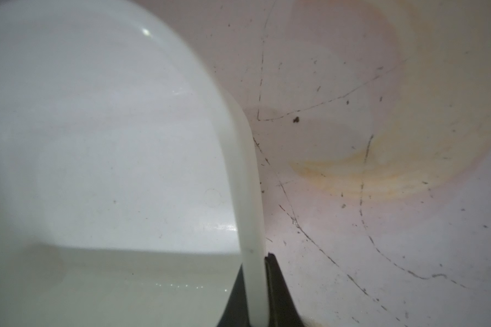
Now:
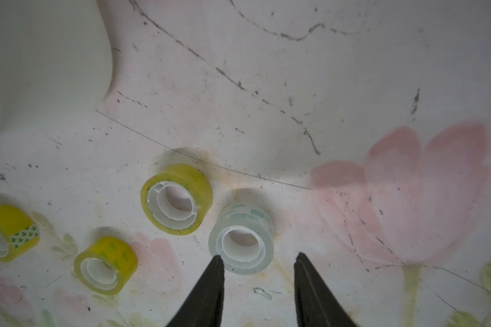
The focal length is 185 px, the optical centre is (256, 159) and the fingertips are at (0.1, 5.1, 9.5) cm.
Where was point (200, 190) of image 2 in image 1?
out of view
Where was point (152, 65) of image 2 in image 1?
[294, 257]
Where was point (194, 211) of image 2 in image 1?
out of view
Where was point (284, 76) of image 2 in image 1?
[405, 297]
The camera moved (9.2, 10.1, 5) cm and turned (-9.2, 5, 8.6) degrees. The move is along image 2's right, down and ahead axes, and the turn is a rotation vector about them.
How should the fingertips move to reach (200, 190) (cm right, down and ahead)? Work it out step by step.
Match in image 1: out of view, so can't triangulate
Estimated depth ≈ 12.6 cm
Right of the camera = (x − centre x) × depth / focal length = (200 − 256) × 12.6 / 185 = -3.8 cm
Down from the camera = (y − centre y) × depth / focal length = (190 − 159) × 12.6 / 185 = 2.1 cm
From the fingertips = (right, down, depth) − fingertips = (-3.8, 2.1, 12.6) − (0.1, 5.1, 9.5) = (-3.9, -3.0, 3.1) cm
If I closed now, would that point be between the fingertips? no
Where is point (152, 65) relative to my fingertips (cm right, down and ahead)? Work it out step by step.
Match in image 1: (294, 257)
Lens distortion: small, but non-square pixels can throw off triangulation
Estimated depth ≈ 11.6 cm
Right of the camera ≈ -6.6 cm
Down from the camera ≈ -5.5 cm
From the fingertips = (right, down, depth) − fingertips = (-6.6, -5.5, 11.6) − (0.1, 5.1, 9.5) = (-6.7, -10.6, 2.1) cm
If I closed now, would that point be between the fingertips? no
